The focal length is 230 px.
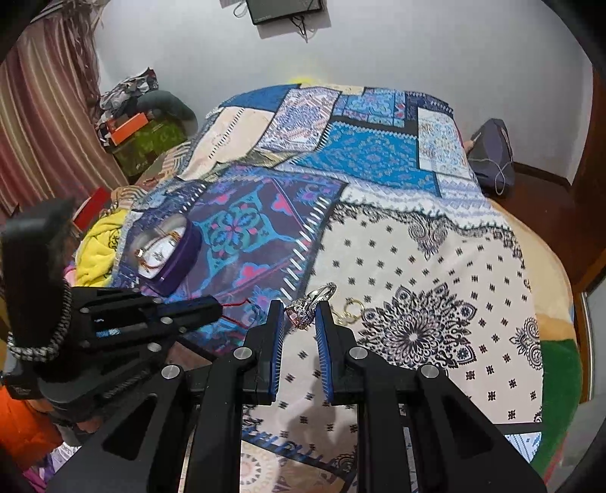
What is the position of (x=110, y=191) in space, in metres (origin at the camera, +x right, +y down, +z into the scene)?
(-1.474, -0.475, 1.393)

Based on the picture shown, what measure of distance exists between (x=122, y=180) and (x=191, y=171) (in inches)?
59.48

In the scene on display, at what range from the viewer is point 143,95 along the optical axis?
3.604 ft

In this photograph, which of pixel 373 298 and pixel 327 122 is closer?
pixel 373 298

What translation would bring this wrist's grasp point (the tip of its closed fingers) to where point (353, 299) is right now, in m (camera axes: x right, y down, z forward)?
(0.052, 0.007, 0.076)

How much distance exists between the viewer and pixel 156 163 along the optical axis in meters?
1.03

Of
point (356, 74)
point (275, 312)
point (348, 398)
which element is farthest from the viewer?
point (356, 74)

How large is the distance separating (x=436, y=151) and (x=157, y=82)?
1.94m

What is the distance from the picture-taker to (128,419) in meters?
0.04

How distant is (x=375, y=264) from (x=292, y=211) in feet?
0.36

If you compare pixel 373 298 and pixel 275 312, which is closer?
pixel 275 312

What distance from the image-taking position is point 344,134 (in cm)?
50.6

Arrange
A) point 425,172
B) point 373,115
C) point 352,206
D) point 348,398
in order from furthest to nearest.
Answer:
point 373,115 → point 425,172 → point 352,206 → point 348,398

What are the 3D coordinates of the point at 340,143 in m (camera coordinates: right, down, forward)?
(0.105, -0.248, 0.496)

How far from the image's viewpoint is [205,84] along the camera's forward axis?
1232mm

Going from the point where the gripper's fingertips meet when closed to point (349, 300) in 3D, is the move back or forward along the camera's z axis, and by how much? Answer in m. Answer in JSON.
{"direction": "forward", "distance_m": 0.076}

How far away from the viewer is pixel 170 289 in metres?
0.24

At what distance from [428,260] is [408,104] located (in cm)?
53.4

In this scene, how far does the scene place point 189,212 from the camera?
30.9 centimetres

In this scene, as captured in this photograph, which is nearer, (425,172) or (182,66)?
(425,172)

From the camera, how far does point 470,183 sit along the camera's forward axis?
337 millimetres

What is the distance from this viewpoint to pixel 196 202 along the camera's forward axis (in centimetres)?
32.0

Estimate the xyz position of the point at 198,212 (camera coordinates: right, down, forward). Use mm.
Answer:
(-135, -54, 305)

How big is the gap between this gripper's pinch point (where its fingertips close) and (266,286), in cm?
10.3

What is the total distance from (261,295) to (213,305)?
0.06 m

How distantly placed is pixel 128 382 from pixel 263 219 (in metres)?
0.21

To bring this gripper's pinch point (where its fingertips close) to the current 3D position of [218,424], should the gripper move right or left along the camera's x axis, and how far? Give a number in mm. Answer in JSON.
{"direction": "left", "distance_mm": 21}
